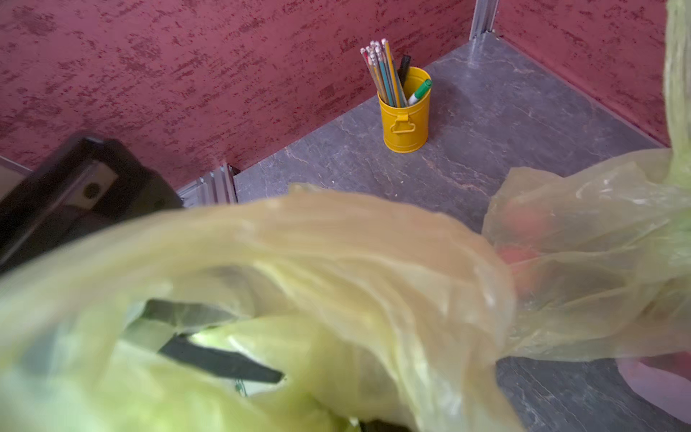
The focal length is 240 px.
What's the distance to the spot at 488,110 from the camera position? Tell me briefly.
The spot at 488,110 has a depth from the camera of 49.5 cm.
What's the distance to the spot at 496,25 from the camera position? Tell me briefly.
The spot at 496,25 has a depth from the camera of 58.3 cm.
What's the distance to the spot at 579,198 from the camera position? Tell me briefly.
The spot at 579,198 has a depth from the camera of 22.9 cm.
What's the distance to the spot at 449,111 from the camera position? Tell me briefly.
The spot at 449,111 has a depth from the camera of 51.9 cm.
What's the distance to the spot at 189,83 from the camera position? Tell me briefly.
The spot at 189,83 has a depth from the camera of 46.3 cm.
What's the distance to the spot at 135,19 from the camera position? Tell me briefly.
The spot at 135,19 has a depth from the camera of 37.0 cm.
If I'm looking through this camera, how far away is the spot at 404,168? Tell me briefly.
The spot at 404,168 has a depth from the camera of 48.9 cm.
